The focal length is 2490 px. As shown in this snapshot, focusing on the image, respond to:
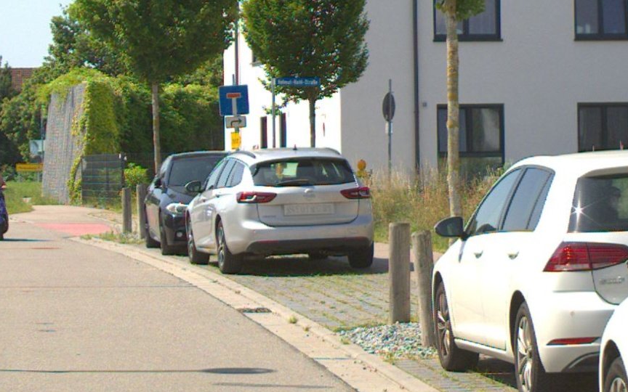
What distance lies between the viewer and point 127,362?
1794cm

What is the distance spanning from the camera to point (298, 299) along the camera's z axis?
24883 millimetres

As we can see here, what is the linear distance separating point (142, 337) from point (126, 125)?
54733 millimetres

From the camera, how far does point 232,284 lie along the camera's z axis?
1110 inches

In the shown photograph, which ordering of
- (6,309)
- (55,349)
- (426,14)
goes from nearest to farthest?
(55,349) < (6,309) < (426,14)

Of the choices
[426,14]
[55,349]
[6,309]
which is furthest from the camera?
[426,14]

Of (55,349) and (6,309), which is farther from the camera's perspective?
(6,309)

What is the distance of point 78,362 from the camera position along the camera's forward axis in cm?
1784

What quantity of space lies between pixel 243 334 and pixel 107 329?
1189 mm

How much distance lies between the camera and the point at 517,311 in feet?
48.9

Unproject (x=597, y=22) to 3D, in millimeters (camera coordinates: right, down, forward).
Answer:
(6901, -4210, 60728)

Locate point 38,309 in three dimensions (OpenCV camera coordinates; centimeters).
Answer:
(-264, 109, 2387)

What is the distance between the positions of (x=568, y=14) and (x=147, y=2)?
21.2m

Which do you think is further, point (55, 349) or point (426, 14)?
point (426, 14)

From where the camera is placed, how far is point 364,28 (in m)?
49.8

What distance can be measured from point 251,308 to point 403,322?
357 centimetres

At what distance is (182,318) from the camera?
74.6ft

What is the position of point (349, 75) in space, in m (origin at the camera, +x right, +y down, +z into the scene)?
(0.73, -2.43, 50.58)

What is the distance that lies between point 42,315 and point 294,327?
8.54 feet

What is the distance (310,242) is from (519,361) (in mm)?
14028

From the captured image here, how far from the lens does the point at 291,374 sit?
17.0 m

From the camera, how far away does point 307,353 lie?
18794 mm
